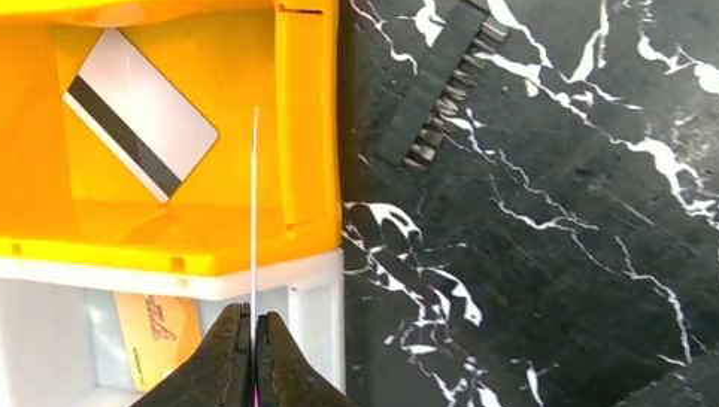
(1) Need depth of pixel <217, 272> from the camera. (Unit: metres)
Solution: 0.260 m.
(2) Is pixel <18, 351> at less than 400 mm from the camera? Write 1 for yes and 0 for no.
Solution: 1
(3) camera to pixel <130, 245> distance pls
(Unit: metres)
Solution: 0.274 m.
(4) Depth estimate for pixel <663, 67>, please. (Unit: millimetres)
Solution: 281 mm.
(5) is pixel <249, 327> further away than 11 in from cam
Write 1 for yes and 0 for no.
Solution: 0
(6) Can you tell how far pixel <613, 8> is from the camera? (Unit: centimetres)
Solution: 28.0 cm.
